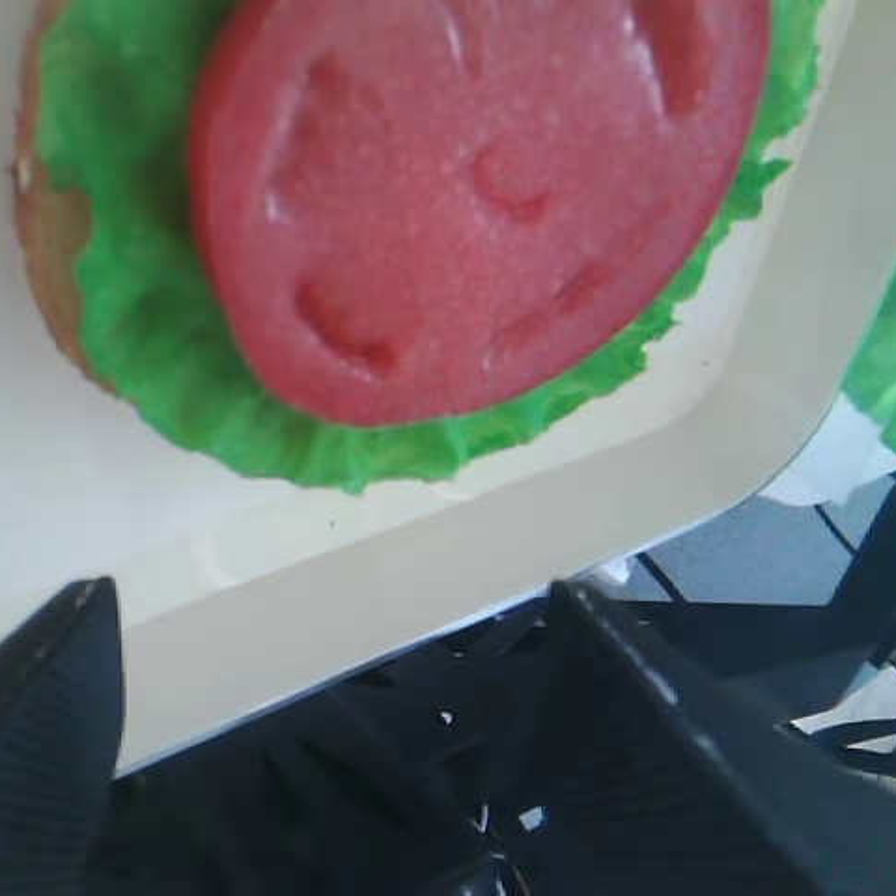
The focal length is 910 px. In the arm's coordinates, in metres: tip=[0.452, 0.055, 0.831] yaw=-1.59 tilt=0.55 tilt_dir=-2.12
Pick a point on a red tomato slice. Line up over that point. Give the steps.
Red tomato slice: at (447, 191)
Going straight down, the gripper lands at: (247, 491)
Offset right in the image ≈ 0.021 m
Offset up in the image ≈ 0.050 m
Image right, in the arm's axes = (cos(yaw), sin(yaw)) = (cos(-1.59), sin(-1.59)) = (-0.019, -1.000)
Image up, in the arm's axes = (-sin(yaw), cos(yaw)) = (1.000, -0.019)
Move = offset right × image right + offset up × image up = 0.021 × (-0.019, -1.000) + 0.050 × (1.000, -0.019) = (0.050, -0.022) m
Target = tip + move = (0.452, 0.055) + (0.050, -0.022) = (0.502, 0.033) m
Distance to move = √(0.050² + (-0.022)²) = 0.055 m
Lined up before the move (within 0.02 m)? 0.055 ≥ 0.02, so no
